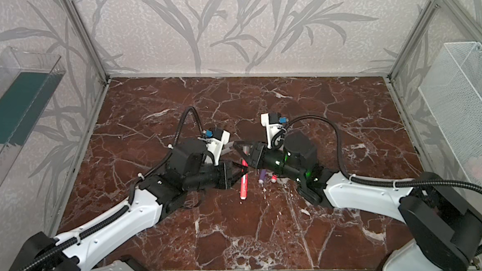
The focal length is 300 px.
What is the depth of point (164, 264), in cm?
80.1
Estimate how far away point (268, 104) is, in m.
1.153
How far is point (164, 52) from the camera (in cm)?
119.6
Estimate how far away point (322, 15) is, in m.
1.070
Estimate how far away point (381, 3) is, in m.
1.043
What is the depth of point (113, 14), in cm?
105.9
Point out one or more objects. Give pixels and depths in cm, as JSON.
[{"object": "pink object in basket", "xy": [477, 170], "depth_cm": 74.1}]
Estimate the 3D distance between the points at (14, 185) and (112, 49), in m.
0.578
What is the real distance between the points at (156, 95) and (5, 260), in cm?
65.4
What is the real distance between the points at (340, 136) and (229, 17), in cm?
57.3
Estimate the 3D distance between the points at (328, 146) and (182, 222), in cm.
53.3
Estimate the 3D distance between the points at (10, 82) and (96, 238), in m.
0.531
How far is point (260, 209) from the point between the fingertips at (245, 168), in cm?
17.5
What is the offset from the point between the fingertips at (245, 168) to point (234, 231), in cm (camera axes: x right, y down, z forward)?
-2.8, 18.9, 5.4
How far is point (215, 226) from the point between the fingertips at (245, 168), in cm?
20.7
